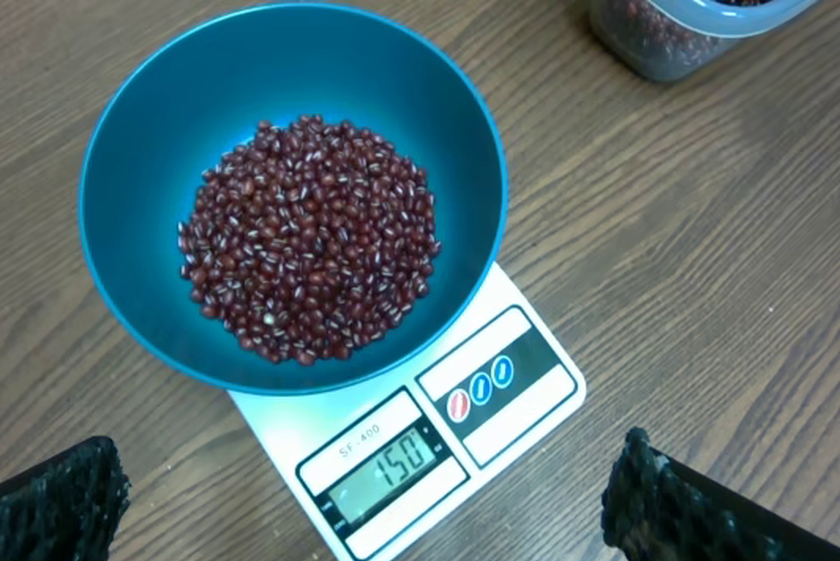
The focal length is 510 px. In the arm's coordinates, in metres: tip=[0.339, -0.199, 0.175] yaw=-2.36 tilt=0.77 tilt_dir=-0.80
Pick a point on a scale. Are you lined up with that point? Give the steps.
Scale: at (384, 448)
Going straight down, the gripper lands at: (370, 458)
Offset right in the picture ≈ 0.007 m
Offset up in the picture ≈ 0.006 m
Picture right, in the arm's axes = (cos(yaw), sin(yaw)) = (cos(-2.36), sin(-2.36)) = (-0.710, -0.704)
Picture up, in the arm's axes = (-sin(yaw), cos(yaw)) = (0.704, -0.710)
Move = offset right × picture right + offset up × picture up = 0.007 × (-0.710, -0.704) + 0.006 × (0.704, -0.710) = (-0.001, -0.009) m
Goal = tip + move = (0.339, -0.199) + (-0.001, -0.009) = (0.338, -0.208) m
Distance to move = √((-0.001)² + (-0.009)²) = 0.009 m
Lined up (within 0.02 m)? 0.009 < 0.02, so yes
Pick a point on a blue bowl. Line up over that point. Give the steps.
Blue bowl: at (280, 62)
Going straight down, the gripper lands at: (370, 458)
Offset right in the picture ≈ -0.044 m
Offset up in the picture ≈ 0.180 m
Picture right, in the arm's axes = (cos(yaw), sin(yaw)) = (cos(-2.36), sin(-2.36)) = (-0.710, -0.704)
Picture up, in the arm's axes = (-sin(yaw), cos(yaw)) = (0.704, -0.710)
Move = offset right × picture right + offset up × picture up = -0.044 × (-0.710, -0.704) + 0.180 × (0.704, -0.710) = (0.158, -0.097) m
Goal = tip + move = (0.339, -0.199) + (0.158, -0.097) = (0.497, -0.296) m
Distance to move = √(0.158² + (-0.097)²) = 0.185 m
Lined up to begin with (within 0.02 m)? 0.185 ≥ 0.02, so no
